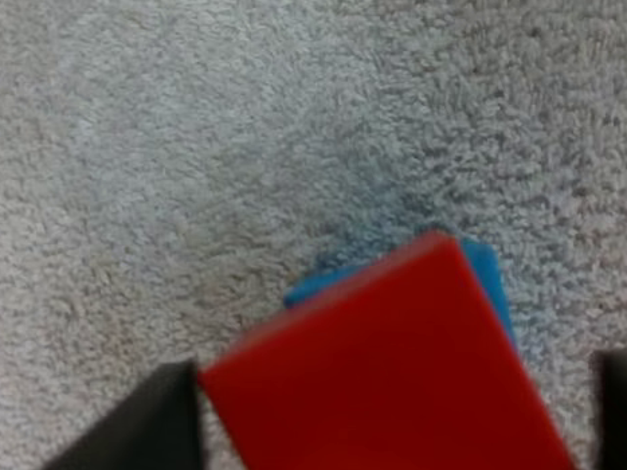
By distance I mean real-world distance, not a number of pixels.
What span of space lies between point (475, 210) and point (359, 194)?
0.027 m

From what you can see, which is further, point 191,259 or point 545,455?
point 191,259

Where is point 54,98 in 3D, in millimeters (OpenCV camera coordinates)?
(-58, -31, 188)

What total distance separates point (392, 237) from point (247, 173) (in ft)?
0.119

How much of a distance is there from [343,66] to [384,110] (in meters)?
0.014

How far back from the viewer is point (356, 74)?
0.605 feet

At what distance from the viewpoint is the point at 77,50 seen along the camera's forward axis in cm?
18.7

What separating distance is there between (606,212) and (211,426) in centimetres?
10.3

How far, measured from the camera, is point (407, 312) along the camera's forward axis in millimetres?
110

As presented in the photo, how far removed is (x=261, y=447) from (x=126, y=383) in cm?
8.9

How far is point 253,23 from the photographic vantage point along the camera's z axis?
18.5 cm

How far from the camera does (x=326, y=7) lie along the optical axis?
0.603 feet

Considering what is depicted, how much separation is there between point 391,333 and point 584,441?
99 millimetres

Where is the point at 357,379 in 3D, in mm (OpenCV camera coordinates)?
(6, 19, 110)

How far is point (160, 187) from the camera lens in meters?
0.188

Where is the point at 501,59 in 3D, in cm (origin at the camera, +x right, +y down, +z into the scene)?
(4.2, -4.0, 18.2)

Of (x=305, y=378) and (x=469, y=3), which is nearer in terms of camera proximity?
(x=305, y=378)

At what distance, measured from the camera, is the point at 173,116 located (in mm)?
187

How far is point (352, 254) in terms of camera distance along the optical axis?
0.614 ft

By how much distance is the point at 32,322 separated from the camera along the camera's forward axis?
192 millimetres

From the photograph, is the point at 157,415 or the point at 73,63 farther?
the point at 73,63
